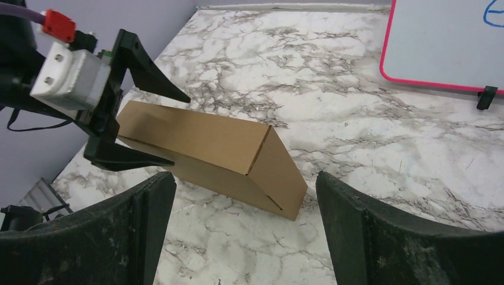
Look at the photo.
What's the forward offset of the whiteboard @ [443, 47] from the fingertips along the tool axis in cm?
26.8 cm.
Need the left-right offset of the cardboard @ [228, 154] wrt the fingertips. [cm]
2.1 cm to the left.
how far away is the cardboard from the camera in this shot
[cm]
27.1 cm.
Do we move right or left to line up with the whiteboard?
Right.
